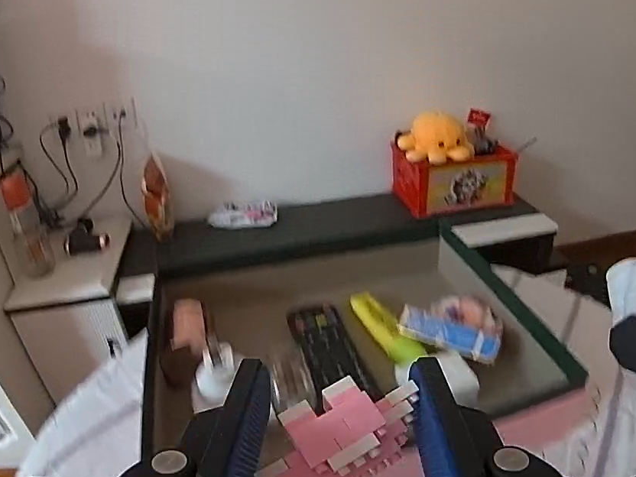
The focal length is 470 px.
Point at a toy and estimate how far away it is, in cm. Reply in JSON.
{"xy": [436, 138], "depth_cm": 121.3}
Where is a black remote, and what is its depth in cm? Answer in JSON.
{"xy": [317, 328], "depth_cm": 38.5}
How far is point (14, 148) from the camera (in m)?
1.088
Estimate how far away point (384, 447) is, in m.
0.099
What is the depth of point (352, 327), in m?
0.402
